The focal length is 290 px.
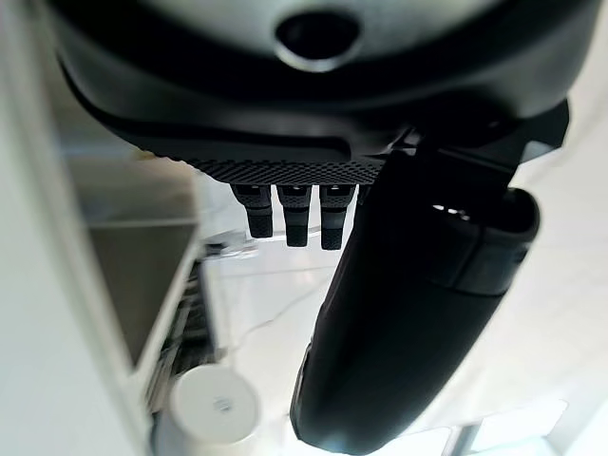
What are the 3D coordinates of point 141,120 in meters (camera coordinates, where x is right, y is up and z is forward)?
(-0.036, 0.025, 0.060)

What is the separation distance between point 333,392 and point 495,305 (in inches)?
1.89

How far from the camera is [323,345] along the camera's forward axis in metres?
0.083

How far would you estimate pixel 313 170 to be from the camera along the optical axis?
3.49 inches

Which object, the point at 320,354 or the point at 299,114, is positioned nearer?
the point at 299,114

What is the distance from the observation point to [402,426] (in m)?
0.082

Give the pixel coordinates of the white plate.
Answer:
[216, 402]

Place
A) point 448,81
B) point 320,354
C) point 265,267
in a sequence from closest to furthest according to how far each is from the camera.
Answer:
point 448,81 < point 320,354 < point 265,267

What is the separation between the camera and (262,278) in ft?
2.550

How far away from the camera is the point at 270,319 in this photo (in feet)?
2.698

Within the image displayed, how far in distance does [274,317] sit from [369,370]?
0.782 metres

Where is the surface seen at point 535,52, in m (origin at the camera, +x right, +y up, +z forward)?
(0.036, 0.030, 0.047)

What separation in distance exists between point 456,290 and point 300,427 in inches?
2.74

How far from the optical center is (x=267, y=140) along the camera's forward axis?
6.5 centimetres

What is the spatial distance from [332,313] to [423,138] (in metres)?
0.049

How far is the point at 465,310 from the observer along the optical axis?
65 millimetres

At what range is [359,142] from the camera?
0.064m

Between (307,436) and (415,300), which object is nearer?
(415,300)
